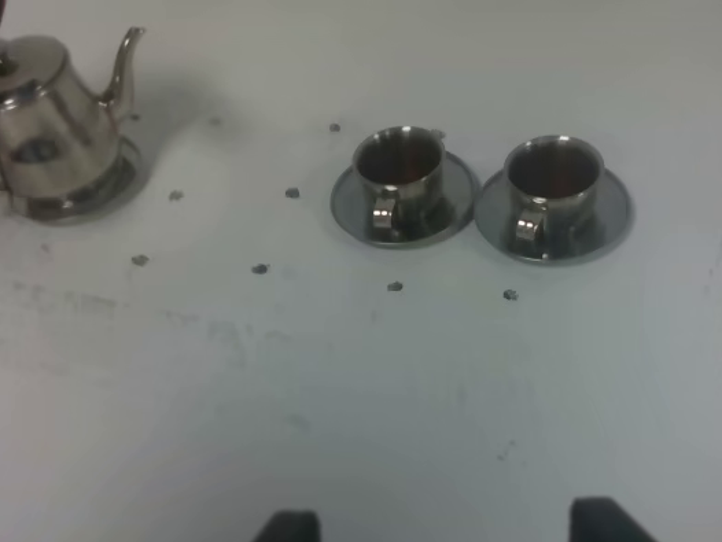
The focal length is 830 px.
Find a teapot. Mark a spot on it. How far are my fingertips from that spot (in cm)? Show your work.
Where the fingertips would meet: at (426, 539), depth ≈ 12.0 cm
Teapot: at (51, 131), depth ≈ 51.8 cm
Ahead = object depth - fingertip depth = 51.8 - 12.0 = 39.8 cm
Right of the fingertips ≈ -22.2 cm
Down from the fingertips ≈ -15.3 cm
Distance = √(ahead² + right² + down²) = √(39.8² + (-22.2)² + (-15.3)²) = 48.1 cm
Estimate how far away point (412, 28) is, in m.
0.686
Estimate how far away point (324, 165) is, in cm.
58.2
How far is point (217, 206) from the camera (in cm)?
56.4
